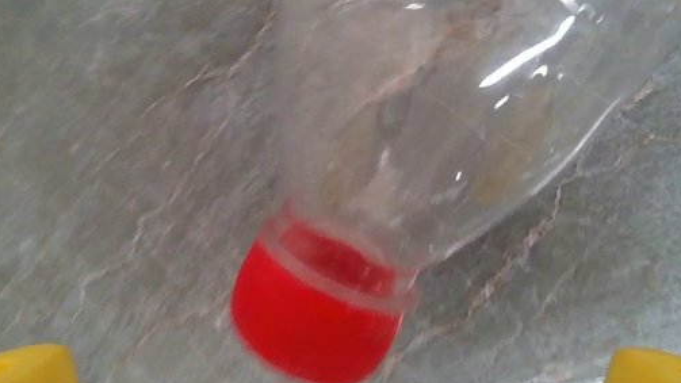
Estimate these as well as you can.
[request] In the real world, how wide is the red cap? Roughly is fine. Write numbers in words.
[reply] Three centimetres
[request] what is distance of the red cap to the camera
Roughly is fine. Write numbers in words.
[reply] Nine centimetres
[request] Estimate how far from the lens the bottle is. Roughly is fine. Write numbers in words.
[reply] Twelve centimetres
